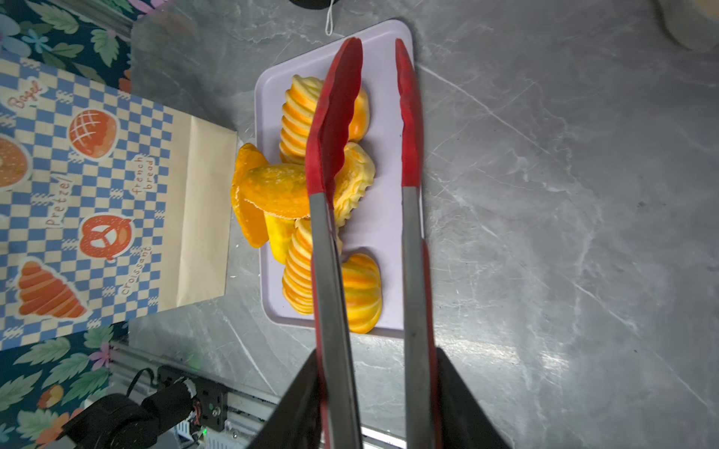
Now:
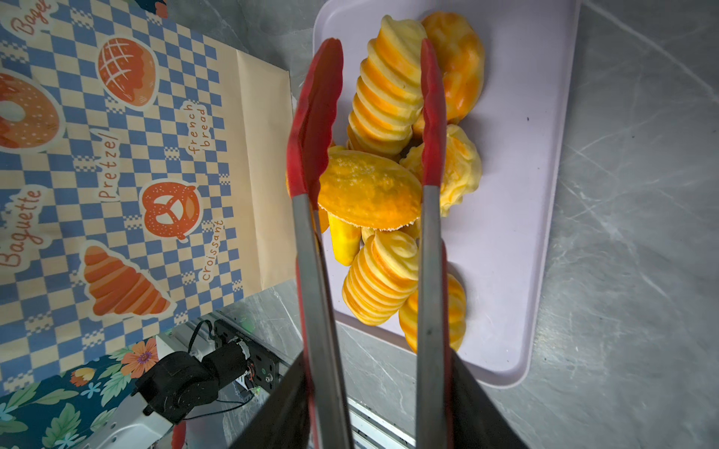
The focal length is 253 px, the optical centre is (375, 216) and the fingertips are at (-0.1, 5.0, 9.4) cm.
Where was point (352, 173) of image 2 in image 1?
[278, 176]
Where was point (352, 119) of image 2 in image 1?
[281, 145]
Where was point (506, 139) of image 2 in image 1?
[389, 150]
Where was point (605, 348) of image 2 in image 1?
[473, 285]
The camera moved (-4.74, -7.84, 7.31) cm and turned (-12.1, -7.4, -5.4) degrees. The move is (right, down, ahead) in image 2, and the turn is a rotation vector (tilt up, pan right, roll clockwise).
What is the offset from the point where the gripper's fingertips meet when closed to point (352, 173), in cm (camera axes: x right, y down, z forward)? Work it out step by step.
In image 1: (278, 176)
Lens distortion: small
Without the rotation = (278, 176) rotated by (12.1, 7.4, 5.4) degrees = (316, 113)
Parallax in y = 113 − 173 = -60 px
Pixels from centre = 113 − 216 = -103 px
Depth = (focal length × move down − pixels from centre × move ahead) / parallax = (253 × (-7.84) − (-103) × 7.31) / (-60) = (-1983.52 − (-752.93)) / (-60) = -1230.59 / (-60) = 20.5 cm
Right of the camera ≈ -1.9 cm
Down from the camera ≈ -3.3 cm
From the fingertips = (right, down, depth) − fingertips = (-1.9, -3.3, 20.5) − (-0.1, 5.0, 9.4) = (-1.8, -8.3, 11.1) cm
Would closing now pinch that exact spot? no
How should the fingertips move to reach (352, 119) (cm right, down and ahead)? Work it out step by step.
In image 1: (281, 145)
Lens distortion: small
Without the rotation = (281, 145) rotated by (12.1, 7.4, 5.4) degrees = (320, 79)
Parallax in y = 79 − 119 = -40 px
Pixels from centre = 79 − 216 = -137 px
Depth = (focal length × move down − pixels from centre × move ahead) / parallax = (253 × (-7.84) − (-137) × 7.31) / (-40) = (-1983.52 − (-1001.47)) / (-40) = -982.05 / (-40) = 24.6 cm
Right of the camera ≈ -2.3 cm
Down from the camera ≈ -8.9 cm
From the fingertips = (right, down, depth) − fingertips = (-2.3, -8.9, 24.6) − (-0.1, 5.0, 9.4) = (-2.2, -13.9, 15.2) cm
Would closing now pinch that exact spot? no
